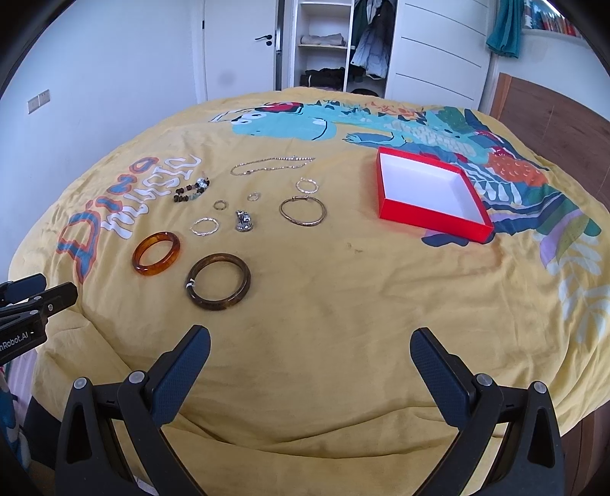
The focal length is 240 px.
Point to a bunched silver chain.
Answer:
(243, 221)

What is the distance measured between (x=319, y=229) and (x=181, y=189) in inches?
10.78

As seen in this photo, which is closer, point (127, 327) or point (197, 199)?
point (127, 327)

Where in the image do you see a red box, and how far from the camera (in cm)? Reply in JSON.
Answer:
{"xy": [431, 217], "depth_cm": 32.1}

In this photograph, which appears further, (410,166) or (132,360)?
(410,166)

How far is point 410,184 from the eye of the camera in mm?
426

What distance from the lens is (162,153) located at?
50.1cm

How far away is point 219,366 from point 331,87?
1.872m

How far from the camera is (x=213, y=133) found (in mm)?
584

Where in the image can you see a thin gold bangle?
(302,212)

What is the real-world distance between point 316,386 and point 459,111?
52.11 inches

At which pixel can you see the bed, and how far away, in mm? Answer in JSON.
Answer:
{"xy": [343, 305], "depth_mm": 246}

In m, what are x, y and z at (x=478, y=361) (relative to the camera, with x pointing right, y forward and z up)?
(0.190, 0.197, -0.114)

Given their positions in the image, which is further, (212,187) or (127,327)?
(212,187)

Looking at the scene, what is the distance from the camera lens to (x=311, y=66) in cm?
151.6

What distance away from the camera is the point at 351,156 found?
48.3cm

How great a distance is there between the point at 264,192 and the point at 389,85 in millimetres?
1509

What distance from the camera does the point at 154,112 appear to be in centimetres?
140.3

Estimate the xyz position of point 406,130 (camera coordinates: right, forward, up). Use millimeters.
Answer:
(332, 672, 446)

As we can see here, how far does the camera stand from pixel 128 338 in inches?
7.61

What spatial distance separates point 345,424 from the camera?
170 millimetres
